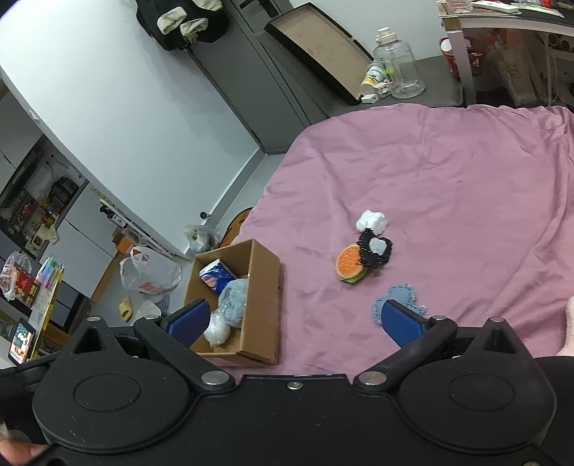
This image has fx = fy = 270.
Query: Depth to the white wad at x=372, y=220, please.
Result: 421 millimetres
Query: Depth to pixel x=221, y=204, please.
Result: 1619 millimetres
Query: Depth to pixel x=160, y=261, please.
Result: 1365 millimetres
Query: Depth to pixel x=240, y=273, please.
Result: 529 millimetres
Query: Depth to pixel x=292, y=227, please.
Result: 552 millimetres
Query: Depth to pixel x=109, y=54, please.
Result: 889 millimetres
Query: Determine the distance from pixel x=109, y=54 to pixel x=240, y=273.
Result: 1383 millimetres
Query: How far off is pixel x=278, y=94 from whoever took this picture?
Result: 1341 millimetres
